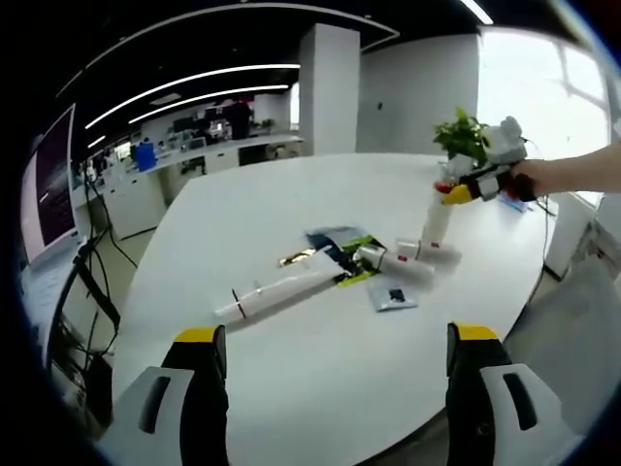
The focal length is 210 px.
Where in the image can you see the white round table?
(320,387)

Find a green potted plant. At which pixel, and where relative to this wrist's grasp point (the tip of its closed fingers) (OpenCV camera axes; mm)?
(465,135), offset (680, -577, 653)

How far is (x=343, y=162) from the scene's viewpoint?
3.171 ft

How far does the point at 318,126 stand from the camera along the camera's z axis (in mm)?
2487

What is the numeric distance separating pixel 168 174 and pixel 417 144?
363.0cm

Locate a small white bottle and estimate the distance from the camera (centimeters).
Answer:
(395,256), 29.7 centimeters

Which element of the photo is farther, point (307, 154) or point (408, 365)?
point (307, 154)

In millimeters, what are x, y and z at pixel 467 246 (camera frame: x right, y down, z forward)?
(293, 14, 374)

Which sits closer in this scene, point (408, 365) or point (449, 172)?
point (408, 365)

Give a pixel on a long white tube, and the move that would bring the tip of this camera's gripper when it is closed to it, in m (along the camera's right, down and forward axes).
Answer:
(276, 290), offset (-0.068, 0.014, 0.124)

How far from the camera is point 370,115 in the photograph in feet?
9.825

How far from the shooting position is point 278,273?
27.3cm

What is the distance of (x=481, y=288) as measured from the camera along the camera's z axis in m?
0.269

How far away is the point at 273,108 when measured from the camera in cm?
463.4

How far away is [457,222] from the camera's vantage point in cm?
46.1

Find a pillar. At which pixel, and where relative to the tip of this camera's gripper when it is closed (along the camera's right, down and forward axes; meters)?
(329, 86), offset (-0.024, -2.096, 2.076)

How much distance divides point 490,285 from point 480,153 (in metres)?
0.858

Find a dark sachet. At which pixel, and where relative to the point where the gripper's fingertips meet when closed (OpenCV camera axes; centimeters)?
(394,297), offset (8.9, 2.9, 14.1)

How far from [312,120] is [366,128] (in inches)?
47.33

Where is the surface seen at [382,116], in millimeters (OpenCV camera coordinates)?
(821, -1958, 2793)

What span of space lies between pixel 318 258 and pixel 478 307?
0.863 feet

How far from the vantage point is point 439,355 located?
7.38 inches
